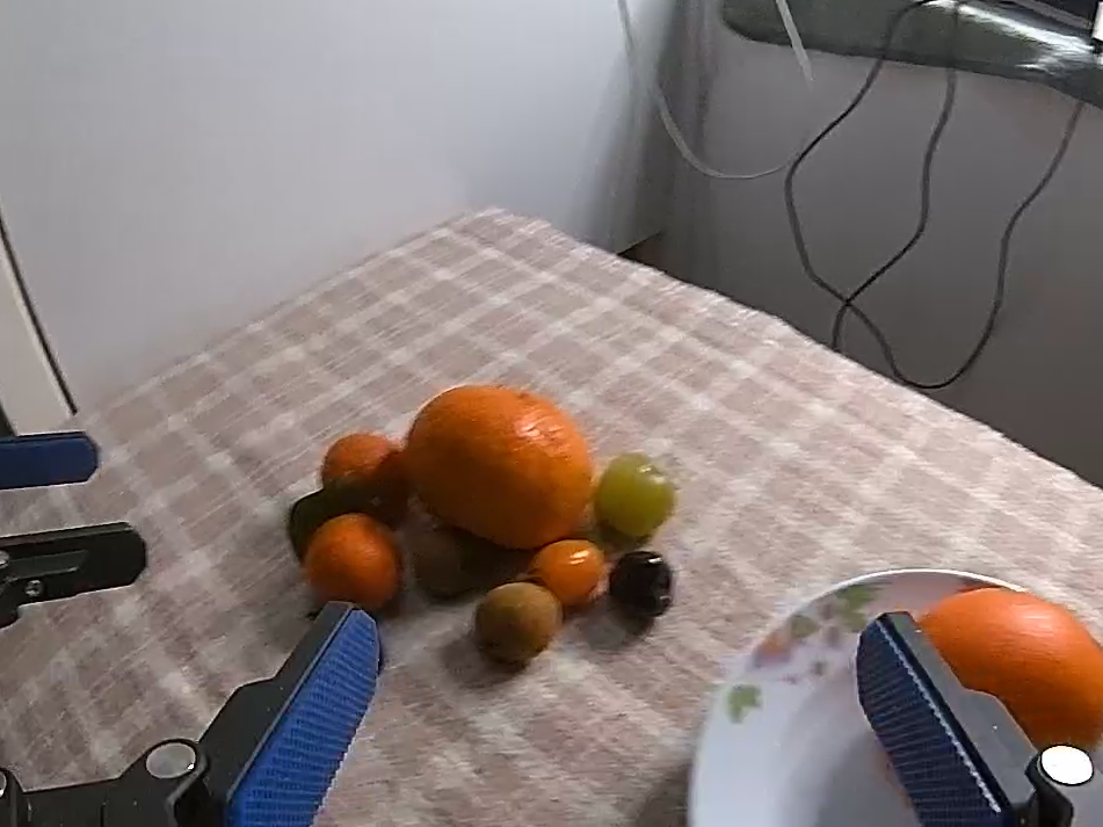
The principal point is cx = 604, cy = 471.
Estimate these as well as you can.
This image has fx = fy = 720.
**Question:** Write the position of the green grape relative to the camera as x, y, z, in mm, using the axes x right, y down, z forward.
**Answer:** [9, 26, 281]

